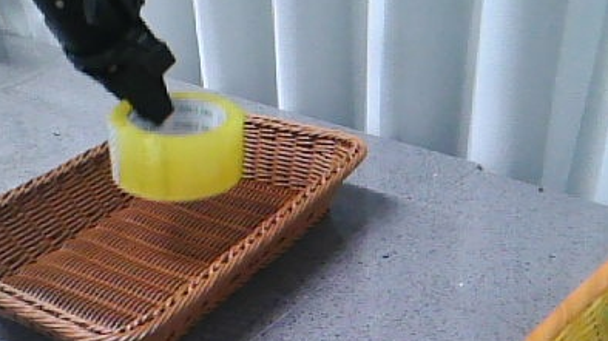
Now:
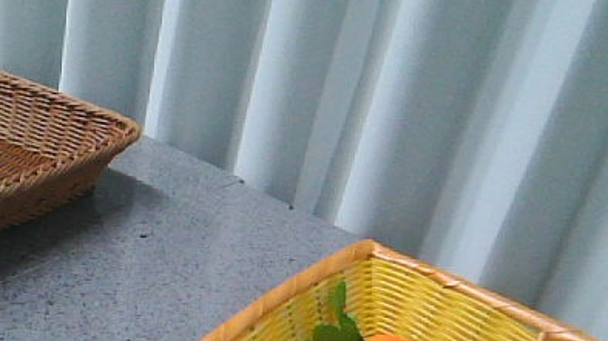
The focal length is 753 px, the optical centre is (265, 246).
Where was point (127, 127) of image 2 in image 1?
[352, 145]
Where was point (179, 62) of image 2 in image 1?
[393, 54]
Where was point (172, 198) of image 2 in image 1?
[408, 204]
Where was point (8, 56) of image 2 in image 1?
[227, 78]
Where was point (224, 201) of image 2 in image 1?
[464, 196]
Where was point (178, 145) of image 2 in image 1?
[405, 139]
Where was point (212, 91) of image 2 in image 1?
[432, 76]
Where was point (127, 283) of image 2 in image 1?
[378, 315]
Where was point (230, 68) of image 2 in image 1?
[448, 47]
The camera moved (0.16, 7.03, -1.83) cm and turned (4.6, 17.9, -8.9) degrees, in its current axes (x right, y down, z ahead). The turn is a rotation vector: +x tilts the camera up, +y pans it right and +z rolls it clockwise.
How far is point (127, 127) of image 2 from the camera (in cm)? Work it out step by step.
Same point in image 1: (352, 145)
Lens distortion: small
Corrected for the turn = (352, 145) rotated by (-4.6, -17.9, 8.9) degrees = (126, 202)
Parallax in y = 202 - 127 = 75 px
Pixels from centre = 202 - 246 = -44 px
Depth = (focal length * move down - pixels from centre * move ahead) / parallax = (753 * 7.03 - (-44) * (-1.83)) / 75 = (5293.59 - 80.52) / 75 = 5213.07 / 75 = 69.5 cm
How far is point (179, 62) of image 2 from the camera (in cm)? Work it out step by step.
Same point in image 1: (393, 54)
Lens distortion: small
Corrected for the turn = (393, 54) rotated by (-4.6, -17.9, 8.9) degrees = (179, 122)
Parallax in y = 122 - 62 = 60 px
Pixels from centre = 122 - 246 = -124 px
Depth = (focal length * move down - pixels from centre * move ahead) / parallax = (753 * 7.03 - (-124) * (-1.83)) / 60 = (5293.59 - 226.92) / 60 = 5066.67 / 60 = 84.4 cm
